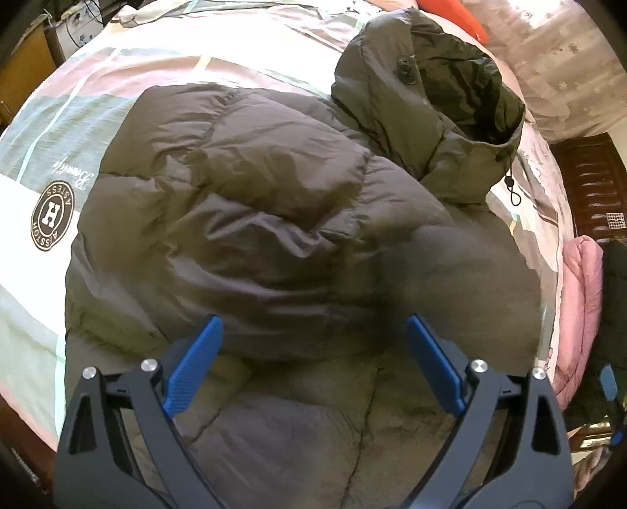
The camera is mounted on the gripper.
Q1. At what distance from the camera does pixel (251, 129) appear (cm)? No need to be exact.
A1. 14

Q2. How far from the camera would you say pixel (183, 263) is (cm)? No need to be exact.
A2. 13

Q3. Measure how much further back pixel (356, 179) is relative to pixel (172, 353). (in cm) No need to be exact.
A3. 10

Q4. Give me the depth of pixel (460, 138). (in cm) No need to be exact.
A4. 21

